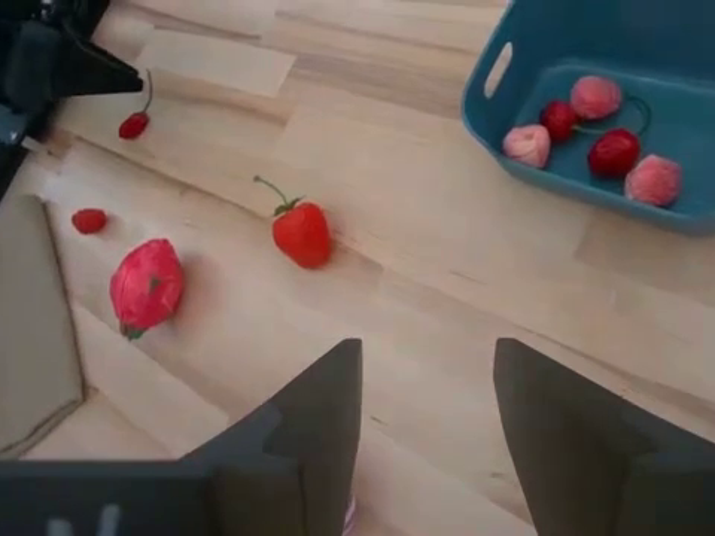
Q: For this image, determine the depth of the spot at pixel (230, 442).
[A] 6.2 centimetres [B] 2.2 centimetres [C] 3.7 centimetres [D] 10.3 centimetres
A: A
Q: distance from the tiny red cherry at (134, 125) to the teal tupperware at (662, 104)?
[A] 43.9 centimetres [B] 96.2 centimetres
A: A
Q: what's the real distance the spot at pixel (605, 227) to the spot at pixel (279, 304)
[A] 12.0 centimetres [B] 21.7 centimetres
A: B
